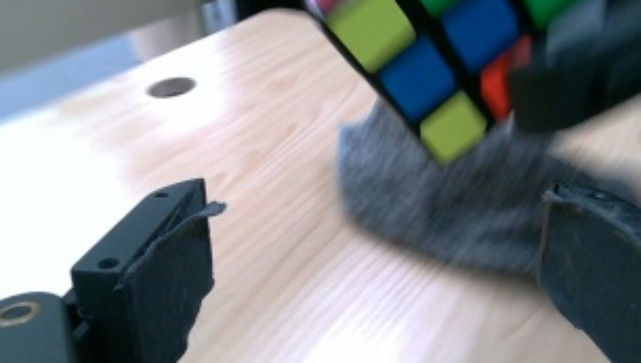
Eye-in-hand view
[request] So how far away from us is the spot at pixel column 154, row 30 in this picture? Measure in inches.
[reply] 77.5
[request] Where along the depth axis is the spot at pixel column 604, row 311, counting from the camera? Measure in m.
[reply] 0.078
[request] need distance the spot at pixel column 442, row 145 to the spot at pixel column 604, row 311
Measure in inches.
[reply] 3.2
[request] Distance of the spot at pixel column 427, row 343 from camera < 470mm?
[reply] yes
